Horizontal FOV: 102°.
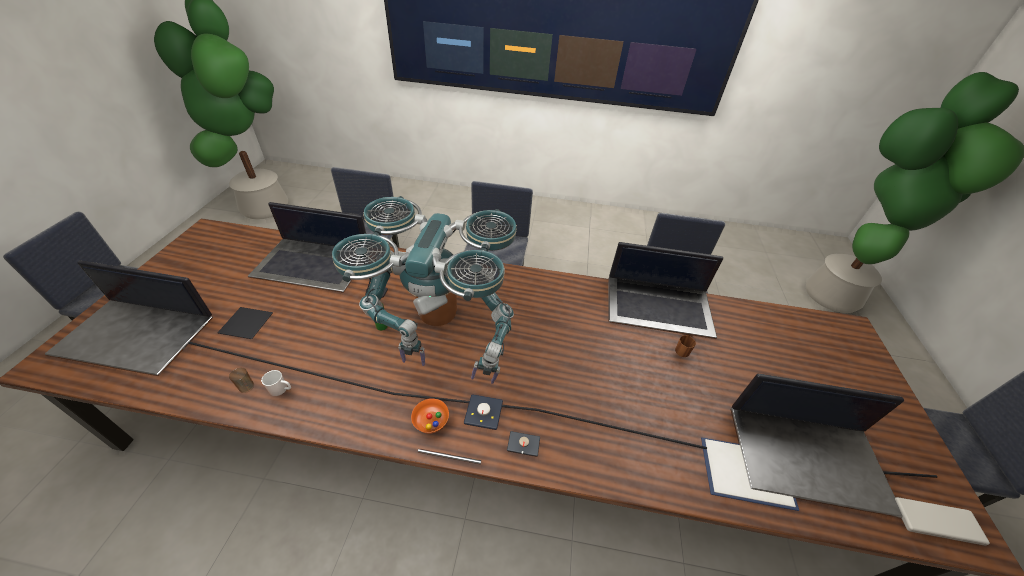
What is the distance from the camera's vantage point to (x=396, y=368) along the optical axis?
7.067 ft

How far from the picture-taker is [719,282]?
392.4cm

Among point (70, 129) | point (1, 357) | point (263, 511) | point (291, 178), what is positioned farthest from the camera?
point (291, 178)

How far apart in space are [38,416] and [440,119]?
3862 mm

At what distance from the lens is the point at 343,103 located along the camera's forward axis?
4.502 metres

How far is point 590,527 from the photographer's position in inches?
92.43

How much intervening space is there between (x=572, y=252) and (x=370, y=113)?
2.646 m

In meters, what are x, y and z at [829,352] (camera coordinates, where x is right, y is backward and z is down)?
(1.803, -2.384, 0.366)

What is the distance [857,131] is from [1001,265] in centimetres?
158.7

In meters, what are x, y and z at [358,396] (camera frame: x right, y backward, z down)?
(-0.741, -2.026, 0.524)

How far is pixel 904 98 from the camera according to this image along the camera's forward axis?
11.910 feet

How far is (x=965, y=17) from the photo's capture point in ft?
10.535

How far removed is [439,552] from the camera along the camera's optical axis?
222.2 centimetres

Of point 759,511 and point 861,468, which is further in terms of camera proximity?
point 861,468

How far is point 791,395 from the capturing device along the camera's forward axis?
190.1cm

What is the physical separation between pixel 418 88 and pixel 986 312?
16.552 feet

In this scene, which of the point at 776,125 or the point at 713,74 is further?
the point at 776,125

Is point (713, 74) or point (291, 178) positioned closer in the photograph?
point (713, 74)

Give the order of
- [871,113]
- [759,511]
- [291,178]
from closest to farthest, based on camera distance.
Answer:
[759,511] → [871,113] → [291,178]

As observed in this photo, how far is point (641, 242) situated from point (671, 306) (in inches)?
74.27

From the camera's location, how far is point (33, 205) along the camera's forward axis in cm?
296.1

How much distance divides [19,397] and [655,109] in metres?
5.264

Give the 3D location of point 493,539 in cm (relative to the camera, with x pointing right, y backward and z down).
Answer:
(-10.0, -227.9, 136.5)
